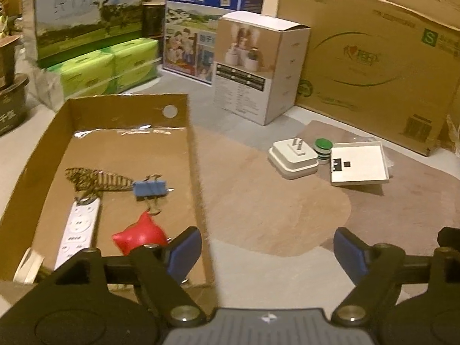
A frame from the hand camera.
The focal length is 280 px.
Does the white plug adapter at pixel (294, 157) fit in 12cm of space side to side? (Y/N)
Y

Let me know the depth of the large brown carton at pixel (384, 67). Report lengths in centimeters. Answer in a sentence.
In camera coordinates, the large brown carton at pixel (384, 67) has a depth of 49.0cm.

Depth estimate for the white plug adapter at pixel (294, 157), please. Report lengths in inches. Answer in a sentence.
From where the picture was taken, the white plug adapter at pixel (294, 157) is about 16.1in away.

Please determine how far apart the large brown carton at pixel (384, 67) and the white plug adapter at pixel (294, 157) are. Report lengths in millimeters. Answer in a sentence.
distance from the large brown carton at pixel (384, 67) to the white plug adapter at pixel (294, 157) is roughly 269mm

